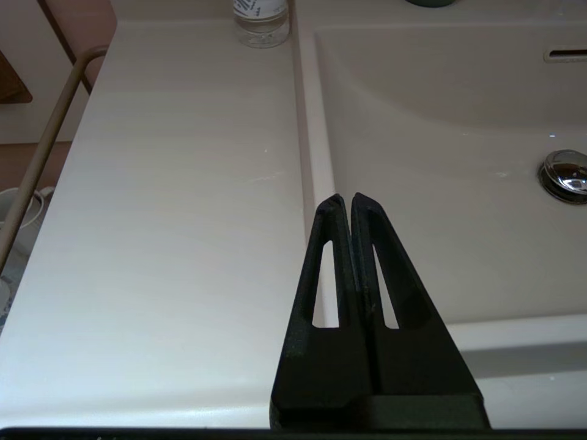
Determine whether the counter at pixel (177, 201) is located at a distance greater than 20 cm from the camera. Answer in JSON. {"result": true}
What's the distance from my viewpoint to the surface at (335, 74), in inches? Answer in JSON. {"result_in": 17.0}
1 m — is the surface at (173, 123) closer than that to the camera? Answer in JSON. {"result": true}
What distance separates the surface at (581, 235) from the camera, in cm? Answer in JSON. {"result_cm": 40.8}
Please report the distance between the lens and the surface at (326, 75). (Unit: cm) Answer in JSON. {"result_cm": 40.1}
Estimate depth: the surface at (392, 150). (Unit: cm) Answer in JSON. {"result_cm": 44.4}
